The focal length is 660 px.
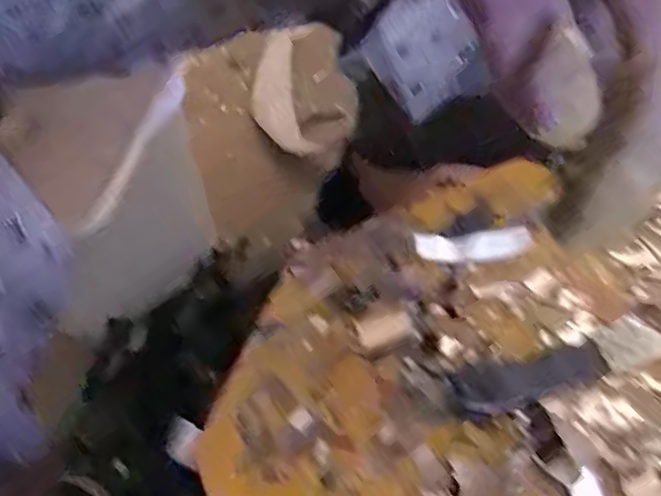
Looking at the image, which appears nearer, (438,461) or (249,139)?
(438,461)

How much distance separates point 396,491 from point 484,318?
0.10 metres

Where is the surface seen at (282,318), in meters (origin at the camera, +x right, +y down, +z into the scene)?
(-0.024, 0.036, 0.332)

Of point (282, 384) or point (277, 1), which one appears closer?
point (282, 384)

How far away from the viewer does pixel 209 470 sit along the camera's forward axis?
0.914 ft

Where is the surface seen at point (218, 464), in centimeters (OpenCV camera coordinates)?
(-4.8, 9.2, 28.0)

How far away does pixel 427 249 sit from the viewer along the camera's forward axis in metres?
0.35

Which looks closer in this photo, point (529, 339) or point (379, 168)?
point (529, 339)

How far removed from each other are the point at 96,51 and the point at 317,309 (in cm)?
28.8

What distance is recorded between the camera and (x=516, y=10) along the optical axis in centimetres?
16.7

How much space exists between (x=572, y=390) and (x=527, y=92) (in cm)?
16.4

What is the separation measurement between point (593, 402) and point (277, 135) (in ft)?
2.20

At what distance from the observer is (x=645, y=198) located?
1.205ft

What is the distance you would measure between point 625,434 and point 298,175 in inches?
24.16

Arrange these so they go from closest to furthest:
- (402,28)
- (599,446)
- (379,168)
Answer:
1. (599,446)
2. (402,28)
3. (379,168)

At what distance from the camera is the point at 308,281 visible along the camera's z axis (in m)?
0.35

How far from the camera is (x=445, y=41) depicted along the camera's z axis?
40.4 cm

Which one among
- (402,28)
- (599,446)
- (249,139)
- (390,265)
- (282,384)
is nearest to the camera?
(599,446)

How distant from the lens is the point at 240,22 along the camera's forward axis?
437mm

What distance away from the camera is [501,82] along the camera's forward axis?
0.18m

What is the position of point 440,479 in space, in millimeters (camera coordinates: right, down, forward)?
(45, 94, 266)

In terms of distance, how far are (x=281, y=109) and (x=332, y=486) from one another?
27.71 inches

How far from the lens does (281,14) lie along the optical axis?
0.42 metres
